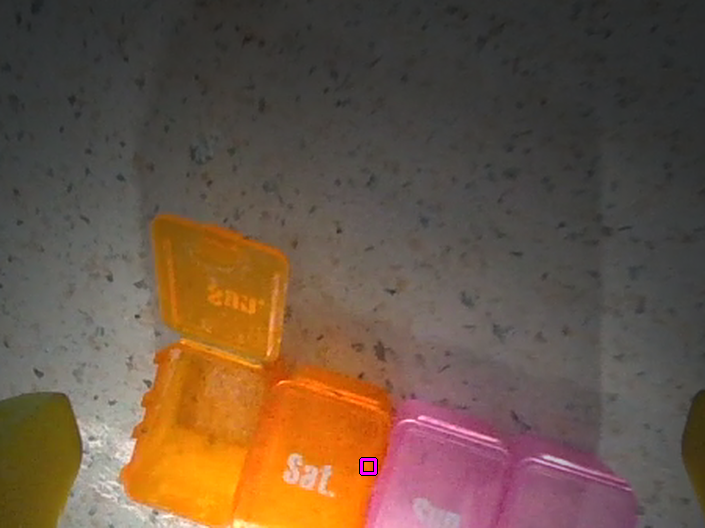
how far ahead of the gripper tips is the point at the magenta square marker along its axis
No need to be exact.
3 cm
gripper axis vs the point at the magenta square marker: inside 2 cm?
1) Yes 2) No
2
